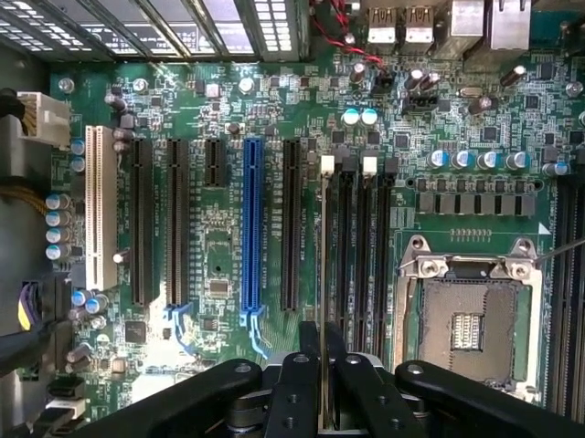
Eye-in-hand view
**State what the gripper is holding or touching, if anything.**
a thin upright memory module

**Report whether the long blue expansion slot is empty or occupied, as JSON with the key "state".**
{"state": "empty"}

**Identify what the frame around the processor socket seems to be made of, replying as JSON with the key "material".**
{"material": "metal"}

**From the viewpoint of this shot, is the open processor socket at (467, 319) under 13 inches away? True or false?**
true

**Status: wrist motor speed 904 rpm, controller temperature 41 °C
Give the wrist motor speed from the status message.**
904 rpm

